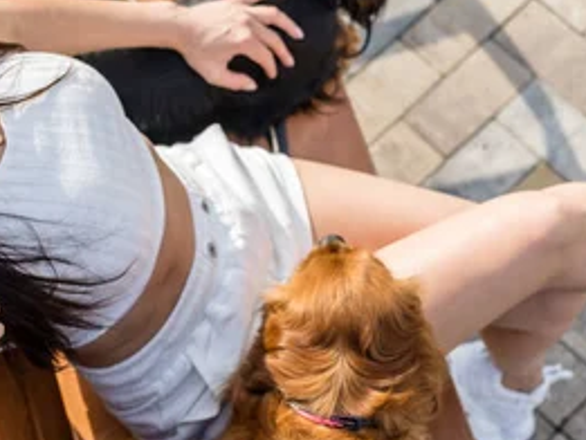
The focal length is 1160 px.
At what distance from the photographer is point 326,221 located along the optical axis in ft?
8.82

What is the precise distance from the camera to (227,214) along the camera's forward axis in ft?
8.36

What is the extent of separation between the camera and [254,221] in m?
2.58

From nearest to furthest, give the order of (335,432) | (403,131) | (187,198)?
(335,432) → (187,198) → (403,131)

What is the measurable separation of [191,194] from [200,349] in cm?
34

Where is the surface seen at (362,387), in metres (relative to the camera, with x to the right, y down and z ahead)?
(0.12, 0.30, 2.10)

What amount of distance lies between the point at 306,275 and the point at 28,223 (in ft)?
1.76

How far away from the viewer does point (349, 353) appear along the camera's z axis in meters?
2.12

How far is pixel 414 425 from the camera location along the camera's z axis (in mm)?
2157

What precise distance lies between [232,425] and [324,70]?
117 centimetres

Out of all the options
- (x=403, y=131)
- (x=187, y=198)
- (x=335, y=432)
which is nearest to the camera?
(x=335, y=432)

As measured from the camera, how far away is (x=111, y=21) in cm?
270

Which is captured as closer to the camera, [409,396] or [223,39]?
[409,396]

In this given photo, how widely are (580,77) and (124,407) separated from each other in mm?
2114

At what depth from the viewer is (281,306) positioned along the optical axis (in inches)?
86.0

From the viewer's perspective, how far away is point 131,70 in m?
2.92

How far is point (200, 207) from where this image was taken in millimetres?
2504

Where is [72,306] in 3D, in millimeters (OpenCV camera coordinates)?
(-419, 164, 2185)

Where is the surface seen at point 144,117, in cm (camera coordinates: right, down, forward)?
(-37, -26, 292)

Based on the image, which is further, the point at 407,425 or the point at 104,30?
the point at 104,30

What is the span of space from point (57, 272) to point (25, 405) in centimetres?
35

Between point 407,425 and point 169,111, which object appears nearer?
point 407,425

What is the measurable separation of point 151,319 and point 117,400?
0.64 feet
